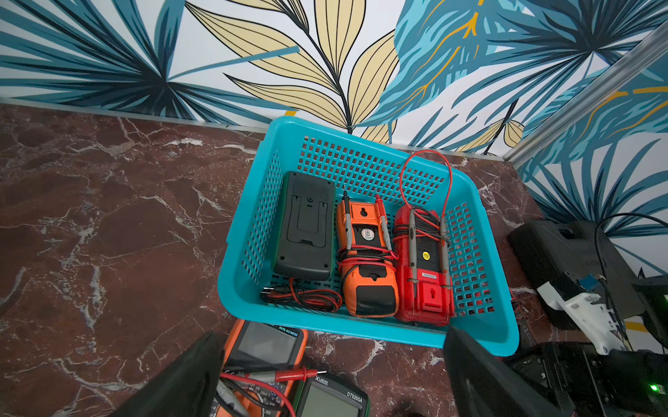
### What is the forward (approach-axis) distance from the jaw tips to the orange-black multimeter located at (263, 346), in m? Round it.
Roughly 0.10 metres.

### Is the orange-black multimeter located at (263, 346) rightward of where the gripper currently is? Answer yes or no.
No.

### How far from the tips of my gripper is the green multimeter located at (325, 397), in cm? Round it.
I estimate 23 centimetres.

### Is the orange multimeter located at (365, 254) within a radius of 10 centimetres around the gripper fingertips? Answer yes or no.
No.

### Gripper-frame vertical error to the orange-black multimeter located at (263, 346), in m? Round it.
The gripper should go 0.16 metres down.

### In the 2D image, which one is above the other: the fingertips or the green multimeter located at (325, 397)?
In the 2D image, the fingertips are above the green multimeter located at (325, 397).

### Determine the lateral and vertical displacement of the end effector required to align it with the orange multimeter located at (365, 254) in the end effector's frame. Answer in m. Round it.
Move the gripper 0.05 metres right and 0.12 metres down.

